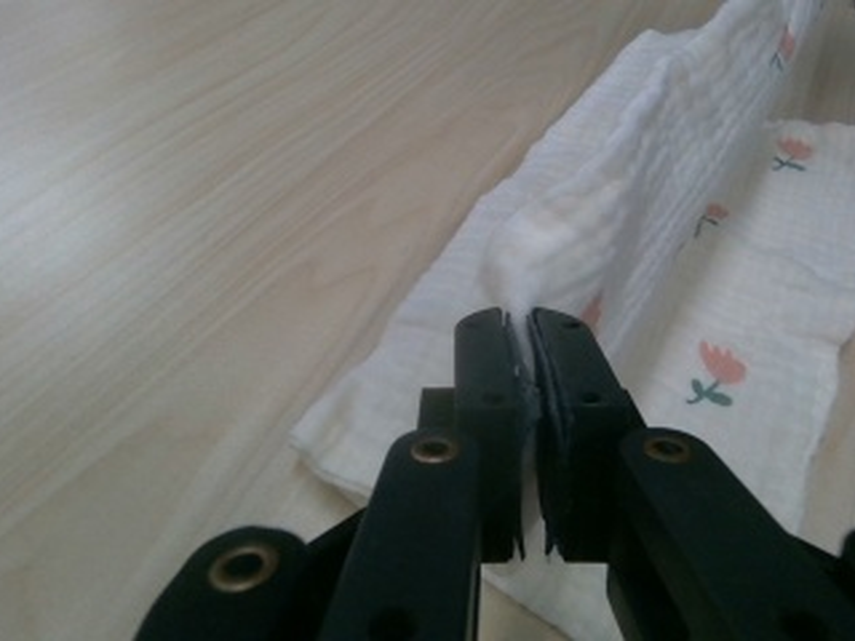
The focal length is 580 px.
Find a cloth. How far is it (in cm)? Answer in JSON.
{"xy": [730, 287], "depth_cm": 22.6}
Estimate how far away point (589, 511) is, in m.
0.08
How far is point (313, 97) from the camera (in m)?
0.28
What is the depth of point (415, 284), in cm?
21.4
